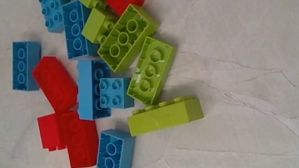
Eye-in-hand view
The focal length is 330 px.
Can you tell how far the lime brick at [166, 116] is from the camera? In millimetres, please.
293 mm.

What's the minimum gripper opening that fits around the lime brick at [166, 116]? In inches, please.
0.9 in.

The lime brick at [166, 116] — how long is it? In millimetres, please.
71 mm.

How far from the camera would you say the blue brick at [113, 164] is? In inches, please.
13.4 in.

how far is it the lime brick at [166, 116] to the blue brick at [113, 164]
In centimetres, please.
8.8 cm.

